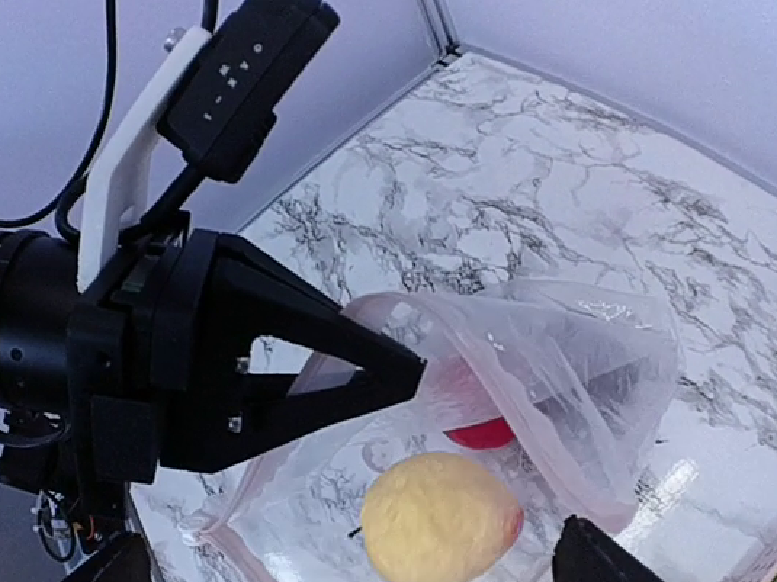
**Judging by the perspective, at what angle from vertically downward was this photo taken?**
38°

